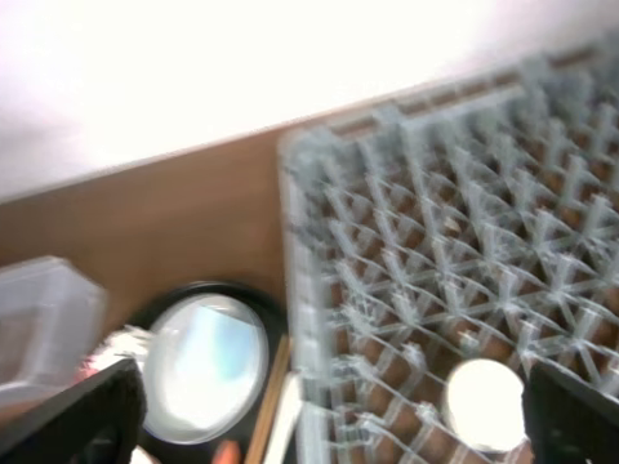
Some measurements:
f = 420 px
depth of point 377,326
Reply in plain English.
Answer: Point 377,326 lies at roughly 0.489 metres from the camera.
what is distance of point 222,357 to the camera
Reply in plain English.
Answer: Measured from the camera, point 222,357 is 0.553 metres away.
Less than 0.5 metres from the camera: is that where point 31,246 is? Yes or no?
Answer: no
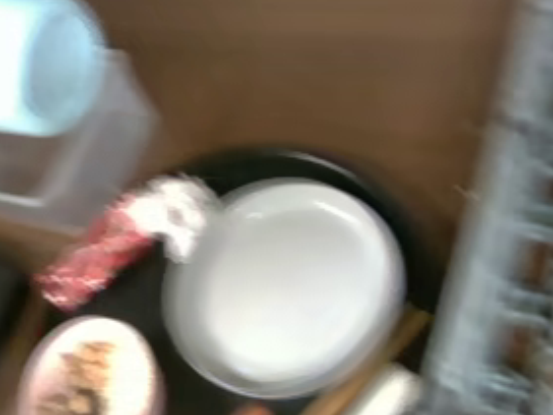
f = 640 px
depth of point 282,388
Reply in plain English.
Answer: Point 282,388 lies at roughly 0.496 metres from the camera.
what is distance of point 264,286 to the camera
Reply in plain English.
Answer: Measured from the camera, point 264,286 is 0.548 metres away.
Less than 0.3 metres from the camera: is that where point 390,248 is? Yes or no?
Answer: no
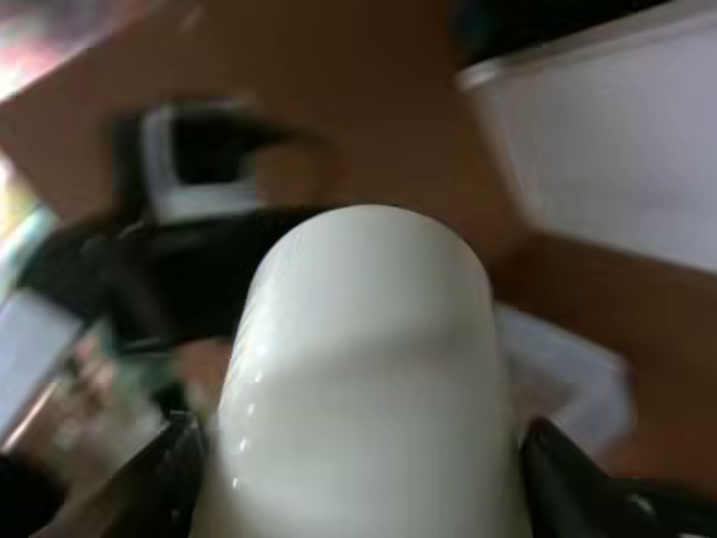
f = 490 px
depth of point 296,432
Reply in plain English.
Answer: Point 296,432 lies at roughly 0.074 metres from the camera.
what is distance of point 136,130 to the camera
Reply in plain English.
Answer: Measured from the camera, point 136,130 is 0.296 metres away.
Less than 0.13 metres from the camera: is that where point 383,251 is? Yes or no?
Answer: yes
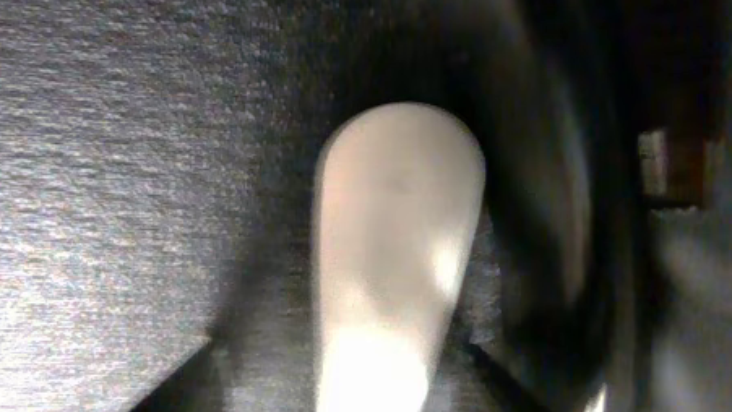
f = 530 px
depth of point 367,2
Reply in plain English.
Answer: Point 367,2 lies at roughly 0.069 metres from the camera.
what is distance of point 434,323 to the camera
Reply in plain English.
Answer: Measured from the camera, point 434,323 is 0.095 metres away.
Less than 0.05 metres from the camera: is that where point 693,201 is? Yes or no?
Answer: no
